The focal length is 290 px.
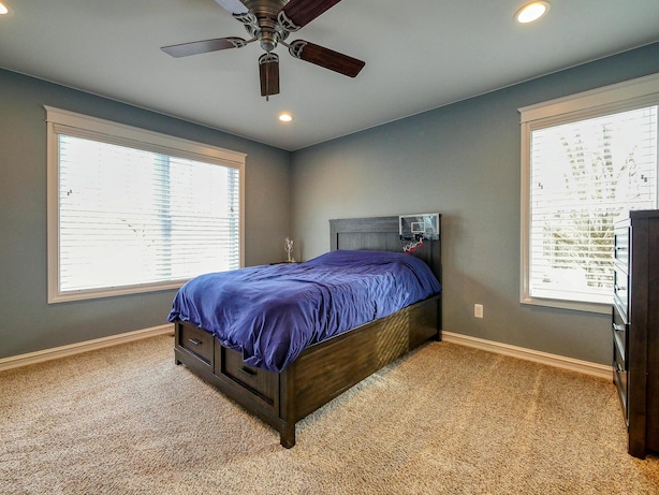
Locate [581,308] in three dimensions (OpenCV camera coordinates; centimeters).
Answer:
(203, 49, 230)

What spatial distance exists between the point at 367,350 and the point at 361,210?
208 cm

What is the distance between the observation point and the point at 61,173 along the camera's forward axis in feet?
8.66

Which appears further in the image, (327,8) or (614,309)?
(614,309)

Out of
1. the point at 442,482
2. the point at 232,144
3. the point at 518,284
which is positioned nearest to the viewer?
the point at 442,482

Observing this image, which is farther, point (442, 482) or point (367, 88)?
point (367, 88)

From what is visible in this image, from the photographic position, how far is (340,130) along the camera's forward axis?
373 centimetres

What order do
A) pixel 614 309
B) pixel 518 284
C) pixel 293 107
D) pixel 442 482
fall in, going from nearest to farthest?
pixel 442 482 → pixel 614 309 → pixel 518 284 → pixel 293 107

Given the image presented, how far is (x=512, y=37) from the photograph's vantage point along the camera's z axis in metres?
1.95

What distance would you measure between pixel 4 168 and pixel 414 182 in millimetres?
3776

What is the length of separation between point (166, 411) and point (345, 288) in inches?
53.8

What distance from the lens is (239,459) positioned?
142 centimetres

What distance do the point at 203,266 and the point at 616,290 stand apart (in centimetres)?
392

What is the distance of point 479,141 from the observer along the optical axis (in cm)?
278

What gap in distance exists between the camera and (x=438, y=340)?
3.02 metres

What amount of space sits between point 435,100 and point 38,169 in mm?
3751

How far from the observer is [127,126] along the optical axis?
2957mm

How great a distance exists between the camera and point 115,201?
294 centimetres

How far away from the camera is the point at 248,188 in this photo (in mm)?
4034

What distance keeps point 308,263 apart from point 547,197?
235cm

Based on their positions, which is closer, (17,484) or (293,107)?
(17,484)

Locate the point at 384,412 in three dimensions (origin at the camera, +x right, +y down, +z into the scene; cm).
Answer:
(34, 103, 177)

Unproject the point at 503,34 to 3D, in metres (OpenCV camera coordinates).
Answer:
(1.19, -1.45, 1.93)
